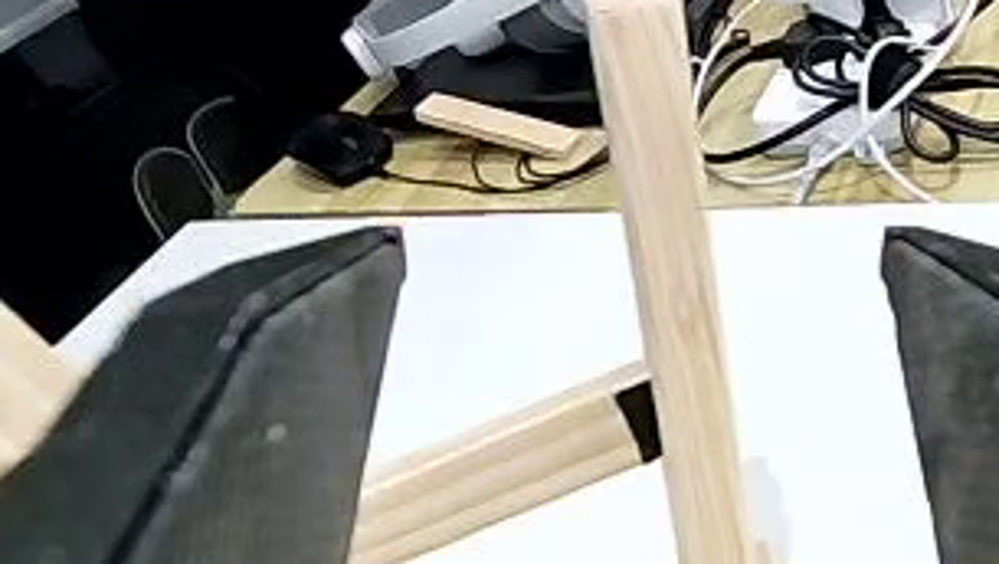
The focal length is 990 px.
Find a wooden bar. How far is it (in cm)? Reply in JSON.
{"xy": [565, 444], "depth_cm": 23.8}
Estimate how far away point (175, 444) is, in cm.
6.1
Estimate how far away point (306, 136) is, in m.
0.701
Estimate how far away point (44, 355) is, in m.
0.164
